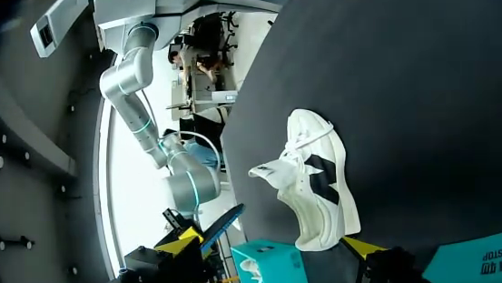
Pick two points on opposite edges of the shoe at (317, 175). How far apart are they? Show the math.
Actual size ≈ 14.5 cm
Endpoints: (281, 200), (345, 158)
Size in pixels = √((345 − 281)² + (200 − 158)²) = 77 px
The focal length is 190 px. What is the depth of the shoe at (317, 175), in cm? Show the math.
Depth = focal length × actual size / size in pixels = 190 × 14.5 / 77 = 35.8 cm
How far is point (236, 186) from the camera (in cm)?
104.2
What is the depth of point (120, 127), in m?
2.831
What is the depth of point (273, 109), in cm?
56.4
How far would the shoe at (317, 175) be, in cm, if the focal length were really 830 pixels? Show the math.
Depth = focal length × actual size / size in pixels = 830 × 14.5 / 77 = 156.3 cm
